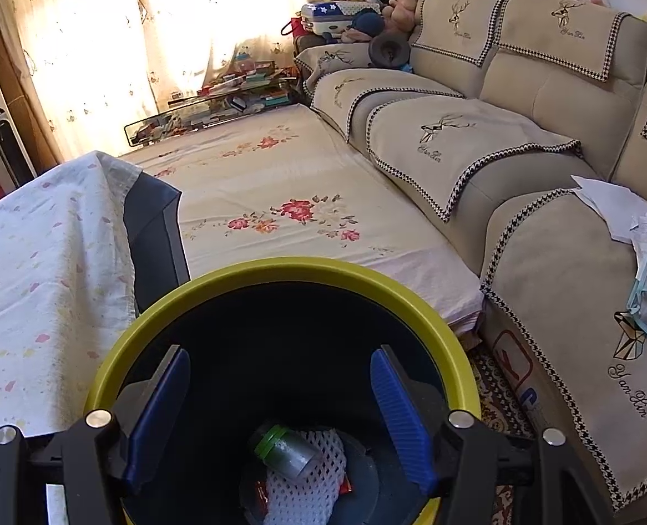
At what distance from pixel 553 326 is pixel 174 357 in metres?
0.642

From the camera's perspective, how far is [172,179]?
152.6 cm

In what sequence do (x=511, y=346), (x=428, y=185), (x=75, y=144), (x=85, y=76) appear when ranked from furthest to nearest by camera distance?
(x=75, y=144) → (x=85, y=76) → (x=428, y=185) → (x=511, y=346)

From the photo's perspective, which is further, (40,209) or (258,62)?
(258,62)

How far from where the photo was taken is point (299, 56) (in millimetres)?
1772

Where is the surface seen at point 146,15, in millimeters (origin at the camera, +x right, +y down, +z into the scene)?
(-1220, -1842, 1769)

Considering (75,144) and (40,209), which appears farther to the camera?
(75,144)

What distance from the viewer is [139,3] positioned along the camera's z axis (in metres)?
1.683

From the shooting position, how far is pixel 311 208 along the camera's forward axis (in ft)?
3.787

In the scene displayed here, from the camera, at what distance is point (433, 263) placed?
891mm

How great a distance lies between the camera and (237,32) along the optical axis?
6.814 ft

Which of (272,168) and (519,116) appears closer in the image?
(519,116)

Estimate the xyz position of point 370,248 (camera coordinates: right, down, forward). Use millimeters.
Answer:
(134, -39, 967)

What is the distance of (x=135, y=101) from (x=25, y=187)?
241.3 cm

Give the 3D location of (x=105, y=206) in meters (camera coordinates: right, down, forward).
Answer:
(-0.219, -0.059, 0.293)

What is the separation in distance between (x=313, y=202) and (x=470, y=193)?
584mm

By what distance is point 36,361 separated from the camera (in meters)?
0.137

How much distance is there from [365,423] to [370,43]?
6.404 ft

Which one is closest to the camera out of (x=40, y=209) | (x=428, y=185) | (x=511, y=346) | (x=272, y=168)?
(x=40, y=209)

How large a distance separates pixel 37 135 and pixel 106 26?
1009 millimetres

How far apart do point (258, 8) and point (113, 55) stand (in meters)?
1.148

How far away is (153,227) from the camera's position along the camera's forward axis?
0.441 m

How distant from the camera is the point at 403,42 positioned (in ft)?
5.350
